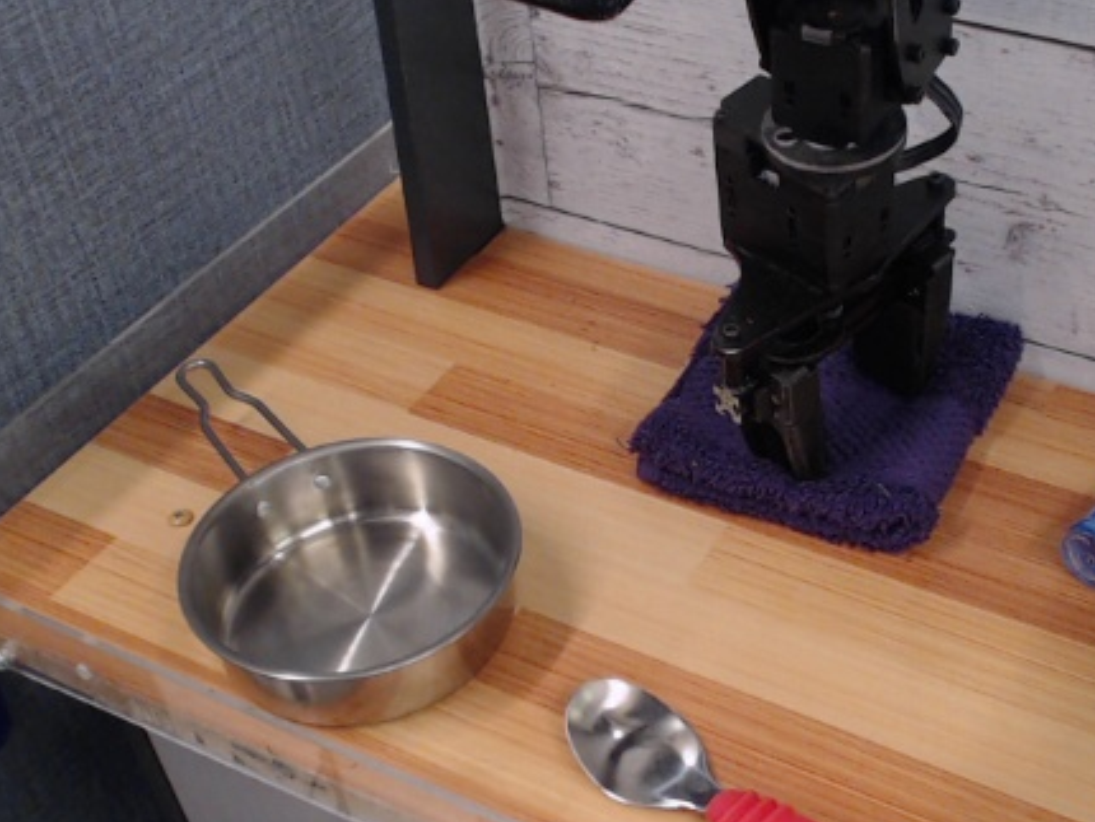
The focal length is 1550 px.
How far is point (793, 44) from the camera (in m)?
0.402
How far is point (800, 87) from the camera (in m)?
0.410
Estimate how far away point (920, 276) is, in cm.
48.1
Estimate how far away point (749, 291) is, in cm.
45.1
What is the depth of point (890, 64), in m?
0.407
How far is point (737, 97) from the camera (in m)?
0.442
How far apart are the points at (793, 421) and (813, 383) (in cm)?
1.3
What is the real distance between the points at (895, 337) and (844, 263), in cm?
6.9
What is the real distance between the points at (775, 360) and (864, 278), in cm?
3.5
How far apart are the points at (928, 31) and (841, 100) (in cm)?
2.9
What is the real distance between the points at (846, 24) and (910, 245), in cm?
9.9
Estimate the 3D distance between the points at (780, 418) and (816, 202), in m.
0.065
